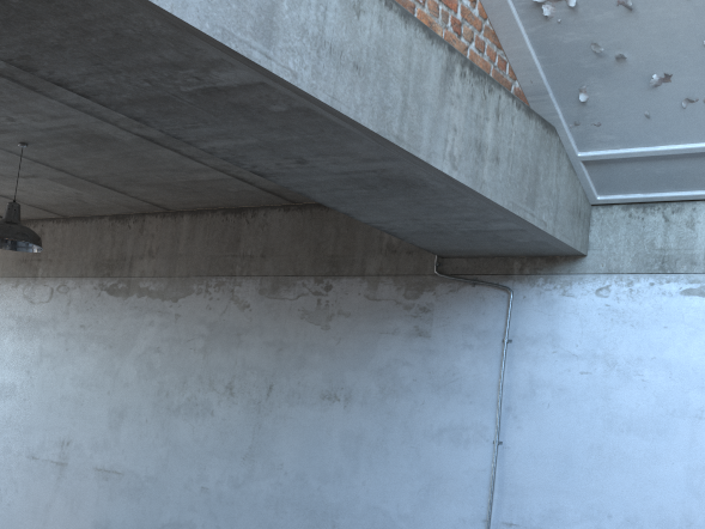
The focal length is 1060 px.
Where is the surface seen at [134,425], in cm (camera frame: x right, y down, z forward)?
(-190, 140, 911)

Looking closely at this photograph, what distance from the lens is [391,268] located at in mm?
7975

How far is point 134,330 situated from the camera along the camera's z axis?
30.7ft

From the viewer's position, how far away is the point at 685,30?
5.81 m

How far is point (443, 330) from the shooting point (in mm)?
7617

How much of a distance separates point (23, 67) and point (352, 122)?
1473mm

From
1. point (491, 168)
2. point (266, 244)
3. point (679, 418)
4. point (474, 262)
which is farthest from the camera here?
point (266, 244)

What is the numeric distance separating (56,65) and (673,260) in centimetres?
408

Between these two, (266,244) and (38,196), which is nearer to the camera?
(266,244)

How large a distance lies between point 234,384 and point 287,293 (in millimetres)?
877

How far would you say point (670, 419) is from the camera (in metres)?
6.60

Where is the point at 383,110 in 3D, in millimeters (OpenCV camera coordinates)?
(145, -722, 5064)

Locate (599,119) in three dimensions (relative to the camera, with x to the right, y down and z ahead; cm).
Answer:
(149, -88, 656)

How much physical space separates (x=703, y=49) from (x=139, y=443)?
558 centimetres

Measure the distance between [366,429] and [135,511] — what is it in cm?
241

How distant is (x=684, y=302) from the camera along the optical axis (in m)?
6.72

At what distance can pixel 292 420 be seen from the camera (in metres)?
8.18

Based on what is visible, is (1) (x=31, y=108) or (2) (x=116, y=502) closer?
(1) (x=31, y=108)

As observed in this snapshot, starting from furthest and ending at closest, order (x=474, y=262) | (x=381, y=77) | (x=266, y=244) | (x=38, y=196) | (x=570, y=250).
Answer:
(x=38, y=196) → (x=266, y=244) → (x=474, y=262) → (x=570, y=250) → (x=381, y=77)

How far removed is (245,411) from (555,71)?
12.2ft

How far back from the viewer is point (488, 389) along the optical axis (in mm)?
7320

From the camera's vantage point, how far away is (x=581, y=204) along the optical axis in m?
7.05

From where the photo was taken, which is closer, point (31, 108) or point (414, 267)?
point (31, 108)
